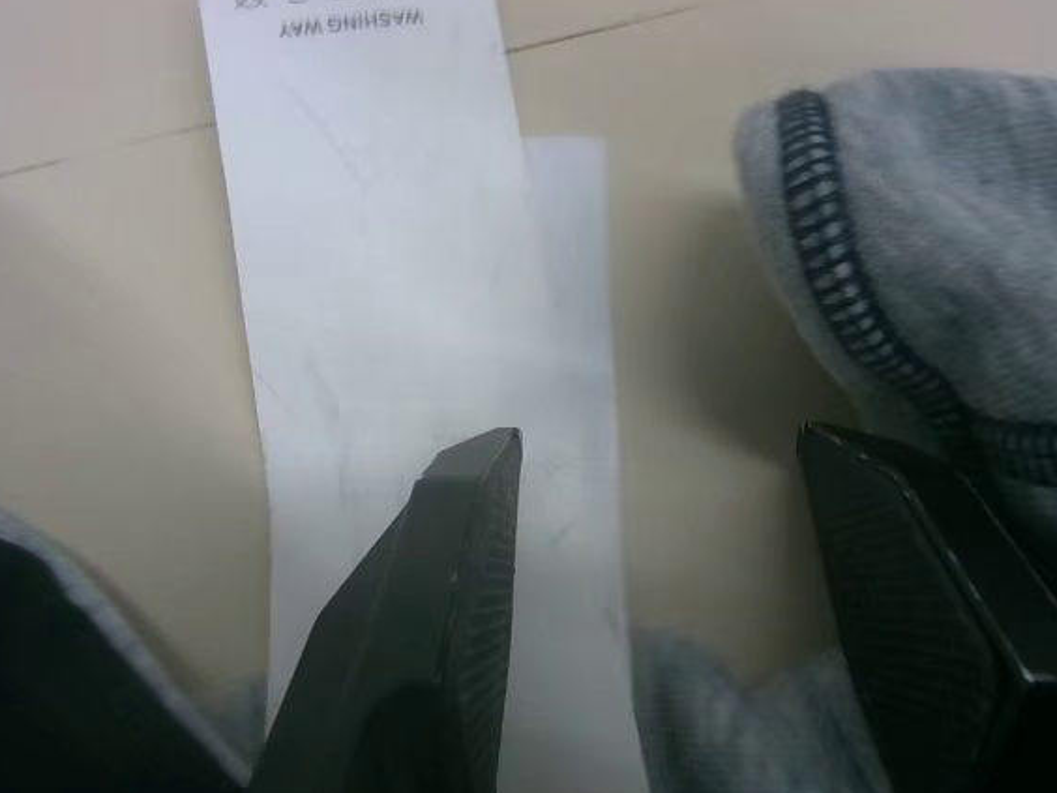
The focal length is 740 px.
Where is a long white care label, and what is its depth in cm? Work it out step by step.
Position in the image: (381, 265)
Edge pixels: (257, 413), (613, 378)
Size in the image = √((613 − 257)² + (413 − 378)²) = 358 px
Actual size ≈ 5.0 cm
Distance = focal length × actual size ÷ size in the image = 740 × 5.0 ÷ 358 = 10.3 cm
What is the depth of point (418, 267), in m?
0.109
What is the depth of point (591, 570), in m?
0.097
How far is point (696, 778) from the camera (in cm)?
8.2
